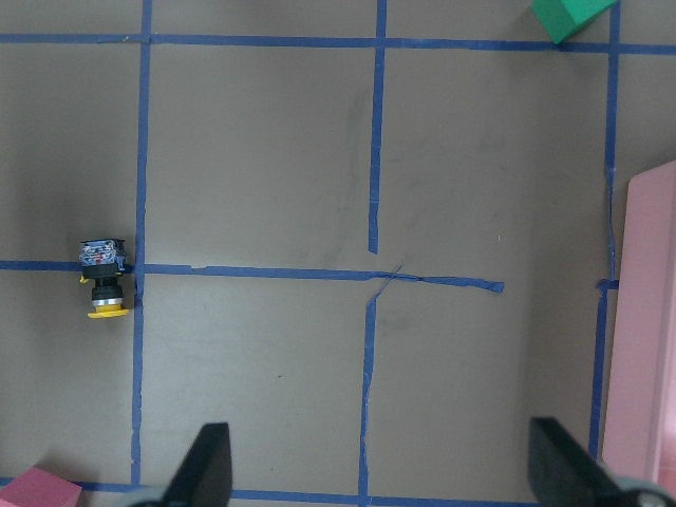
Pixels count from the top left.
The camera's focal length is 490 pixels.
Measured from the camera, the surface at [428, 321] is 50.5 cm away.
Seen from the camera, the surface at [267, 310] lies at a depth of 51.0 cm.
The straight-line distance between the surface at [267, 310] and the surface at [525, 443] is 30.0 cm.
